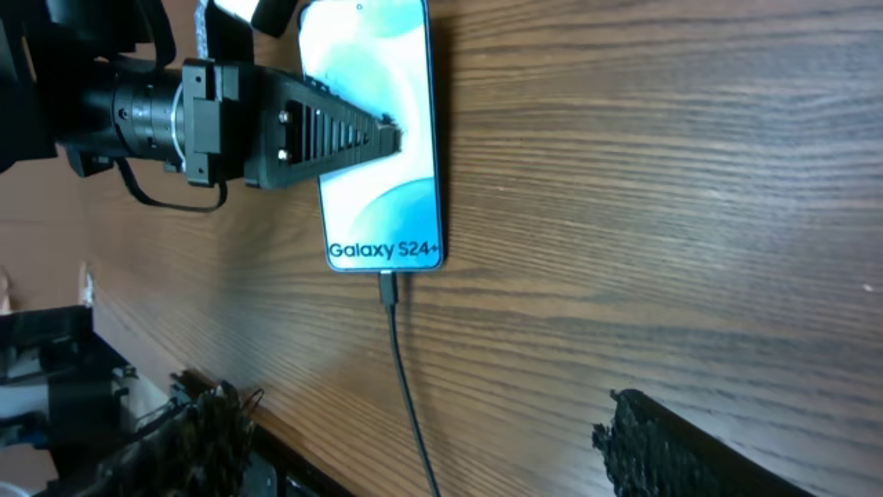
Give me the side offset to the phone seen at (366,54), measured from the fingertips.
1.7 in left
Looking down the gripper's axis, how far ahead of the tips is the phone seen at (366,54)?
Roughly 8.1 in
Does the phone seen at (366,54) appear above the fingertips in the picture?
Yes
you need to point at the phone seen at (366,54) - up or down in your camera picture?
Up
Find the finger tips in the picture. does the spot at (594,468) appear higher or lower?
Lower
